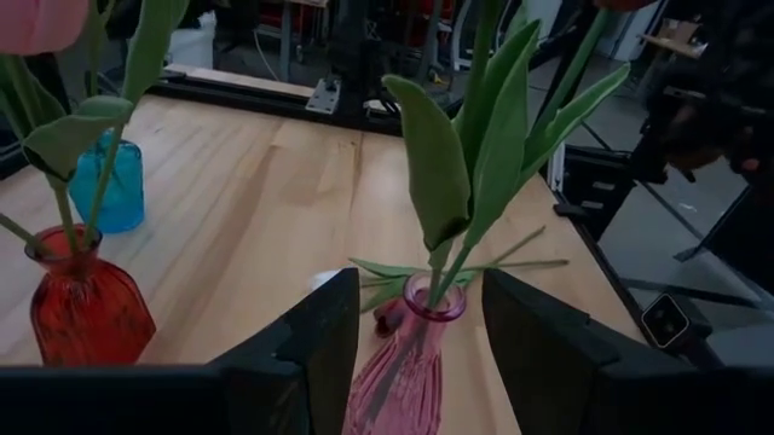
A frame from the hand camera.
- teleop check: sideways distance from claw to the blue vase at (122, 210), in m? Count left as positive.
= 0.285
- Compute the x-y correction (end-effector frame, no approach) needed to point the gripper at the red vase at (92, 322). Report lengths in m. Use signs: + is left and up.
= (0.212, -0.099)
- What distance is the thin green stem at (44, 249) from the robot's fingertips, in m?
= 0.251
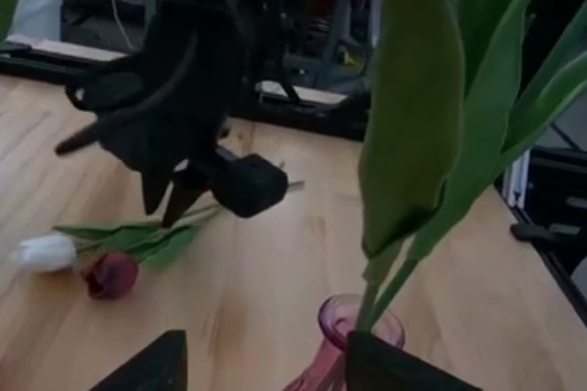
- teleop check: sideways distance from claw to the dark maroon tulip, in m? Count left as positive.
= 0.099
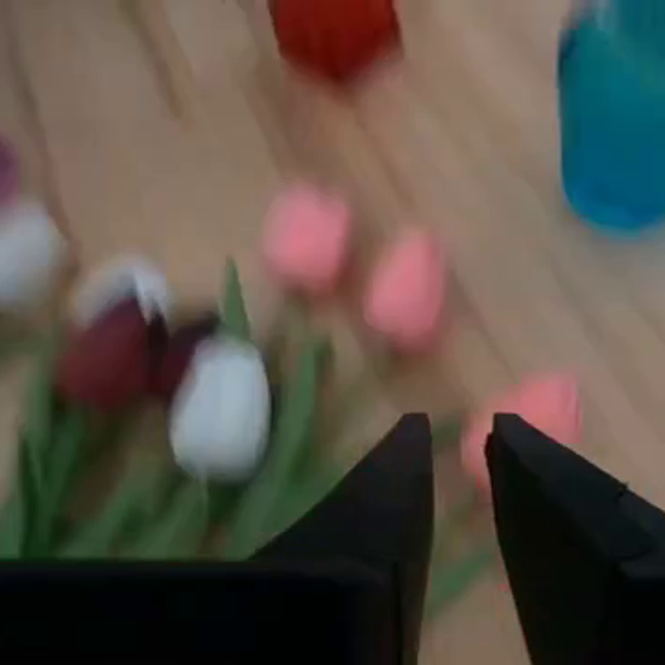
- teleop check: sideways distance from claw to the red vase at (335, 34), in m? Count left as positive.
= 0.047
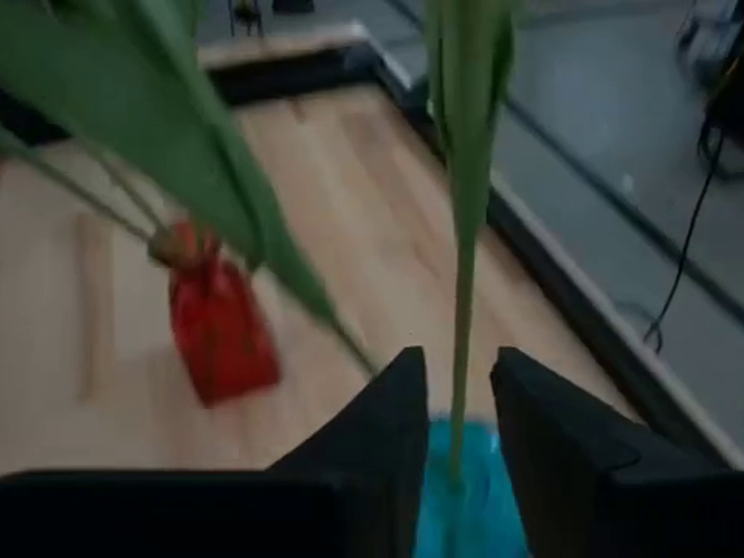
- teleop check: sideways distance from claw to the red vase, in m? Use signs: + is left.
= 0.118
